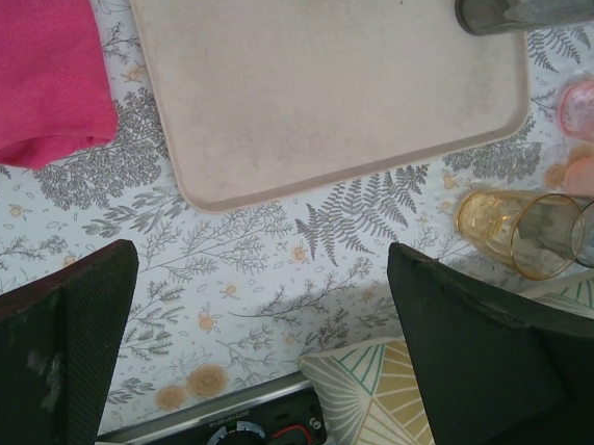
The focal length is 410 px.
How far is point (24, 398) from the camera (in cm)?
8.0
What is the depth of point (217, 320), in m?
0.416
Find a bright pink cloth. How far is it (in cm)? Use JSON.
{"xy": [19, 94], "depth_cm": 30.0}
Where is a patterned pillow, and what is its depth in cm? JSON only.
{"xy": [363, 382], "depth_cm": 35.6}
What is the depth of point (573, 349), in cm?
6.0
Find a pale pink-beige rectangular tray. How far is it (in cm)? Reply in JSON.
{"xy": [308, 68], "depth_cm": 38.5}
